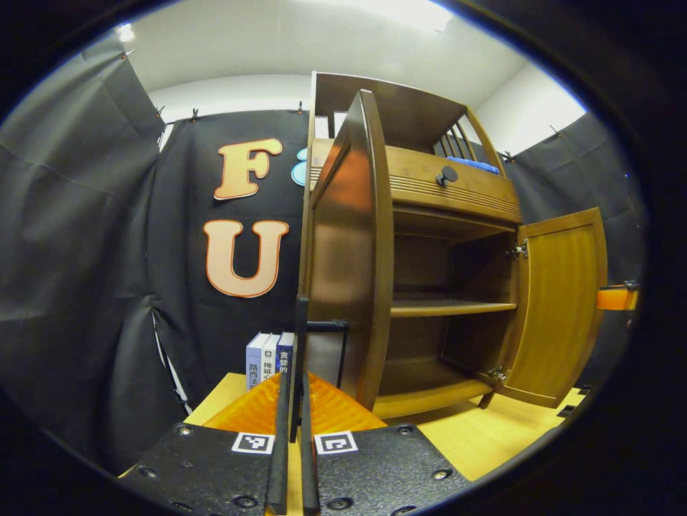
(1) Find the distance between the surface at <144, 325> and the camera. Roughly is fine.
Solution: The depth is 550 millimeters.
(2) From where this photo was taken, how far away is the surface at <250, 129>? Roughly is fine.
Solution: It's about 824 millimeters away.
(3) Which one is deeper in the image, the surface at <240, 403> or the surface at <222, 360>?
Solution: I think the surface at <222, 360>.
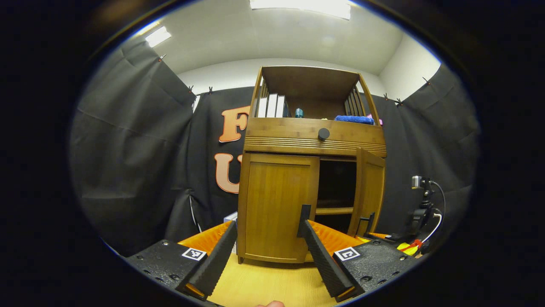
(4) Find the distance between the surface at <154, 146> and the camera. Roughly is fine.
Solution: The depth is 632 millimeters.
(5) From where this photo was taken, how far away is the surface at <289, 226>? Roughly is fine.
Solution: It's about 414 millimeters away.
(6) Which one is deeper in the image, the surface at <259, 153> or the surface at <226, 152>?
Solution: I think the surface at <226, 152>.
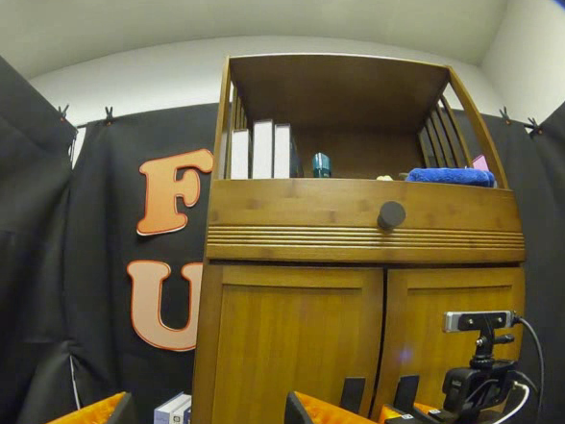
(7) Find the distance between the surface at <424, 139> and the camera. Roughly is fine.
Solution: The depth is 911 millimeters.
(8) From where this photo was taken, how far away is the surface at <379, 67>? Roughly is fine.
Solution: It's about 714 millimeters away.
(9) Which one is deeper in the image, the surface at <104, 92> or the surface at <96, 294>?
Solution: I think the surface at <104, 92>.
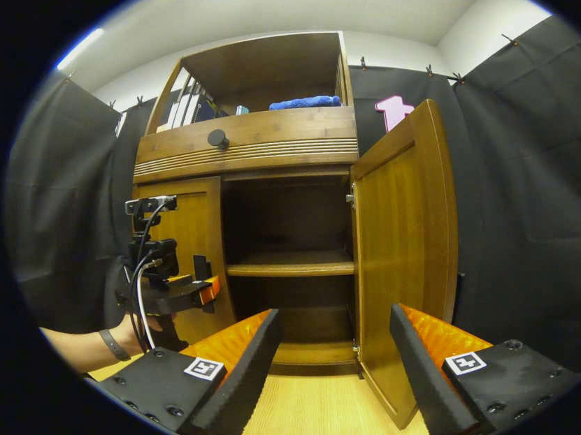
(10) Find the distance between the surface at <438, 264> and the camera. Roughly is fine.
Solution: The depth is 144 millimeters.
(11) From where this photo was taken, how far away is the surface at <227, 292>? Roughly is fine.
Solution: It's about 466 millimeters away.
(12) Which one is deeper in the image, the surface at <177, 143> or the surface at <354, 66>?
Solution: I think the surface at <354, 66>.
